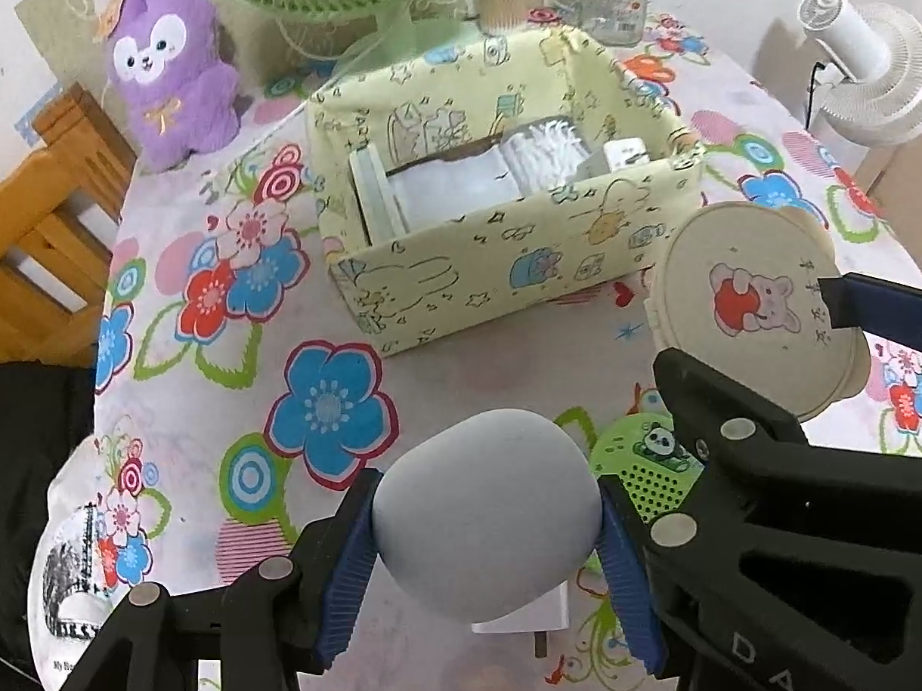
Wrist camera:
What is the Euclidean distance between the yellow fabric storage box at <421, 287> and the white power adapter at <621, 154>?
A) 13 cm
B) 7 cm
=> A
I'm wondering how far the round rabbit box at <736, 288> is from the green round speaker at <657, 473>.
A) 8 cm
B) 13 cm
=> B
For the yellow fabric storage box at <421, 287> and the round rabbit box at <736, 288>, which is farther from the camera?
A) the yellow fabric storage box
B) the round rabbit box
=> A
